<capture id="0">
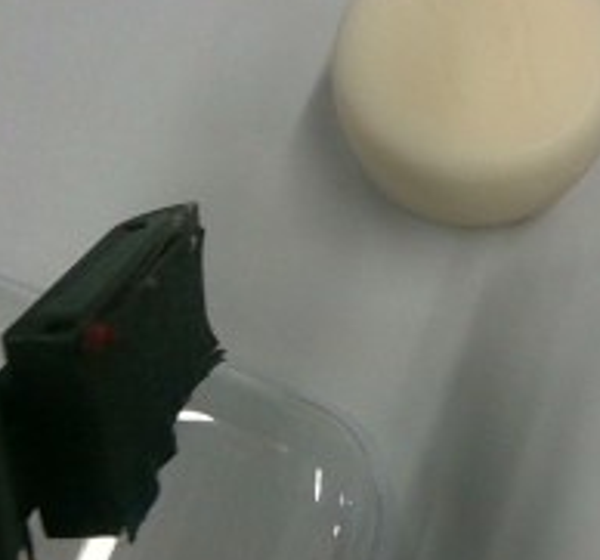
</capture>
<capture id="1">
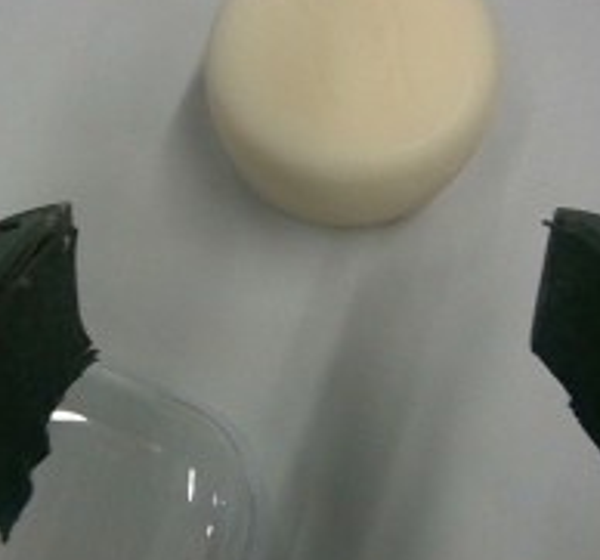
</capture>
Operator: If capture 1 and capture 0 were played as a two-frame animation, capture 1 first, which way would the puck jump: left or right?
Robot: right
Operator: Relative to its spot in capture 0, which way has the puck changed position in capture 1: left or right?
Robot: left
